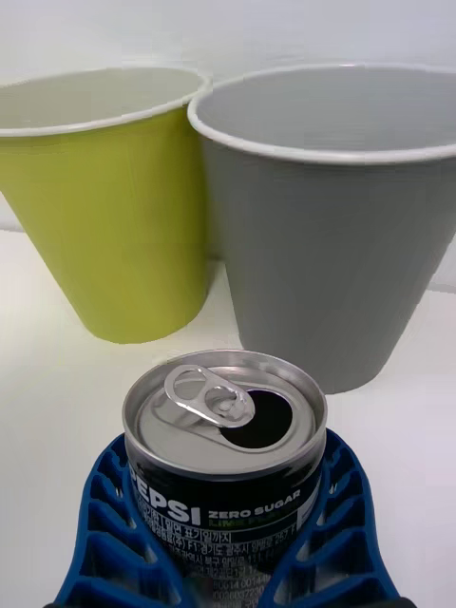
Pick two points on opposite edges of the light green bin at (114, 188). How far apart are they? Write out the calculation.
Physical size ≈ 27.9 cm
Edge pixels: (103, 70), (103, 337)
Apparent size = 337 - 70 = 267 px
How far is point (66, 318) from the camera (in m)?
0.449
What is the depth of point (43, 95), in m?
0.366
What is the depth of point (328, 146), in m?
0.338
